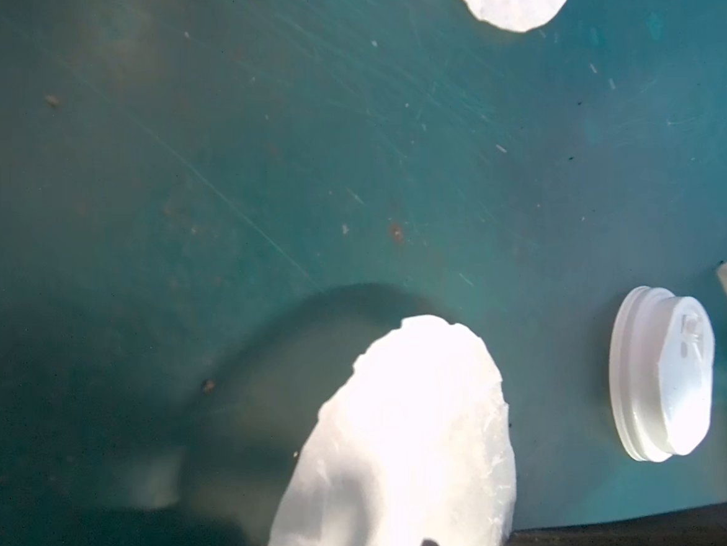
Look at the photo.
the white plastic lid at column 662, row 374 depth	20.0 centimeters
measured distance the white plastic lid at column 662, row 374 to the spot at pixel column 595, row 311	4.2 centimeters
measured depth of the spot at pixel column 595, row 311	20.0 centimeters
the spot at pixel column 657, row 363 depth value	19.9 centimeters
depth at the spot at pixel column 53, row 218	7.4 centimeters
